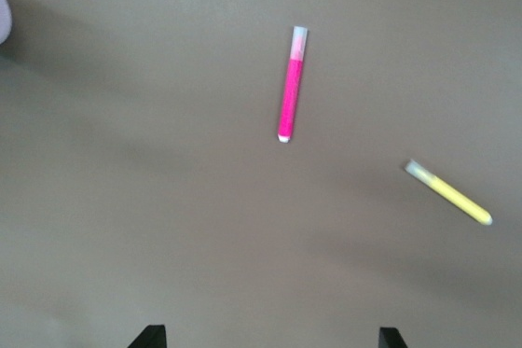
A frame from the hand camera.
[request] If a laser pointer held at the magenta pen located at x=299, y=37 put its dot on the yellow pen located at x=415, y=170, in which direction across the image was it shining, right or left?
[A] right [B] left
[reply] [A] right
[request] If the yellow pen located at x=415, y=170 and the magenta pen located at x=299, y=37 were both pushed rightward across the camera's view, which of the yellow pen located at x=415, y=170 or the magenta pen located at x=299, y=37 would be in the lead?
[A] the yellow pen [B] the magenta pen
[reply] [A] the yellow pen
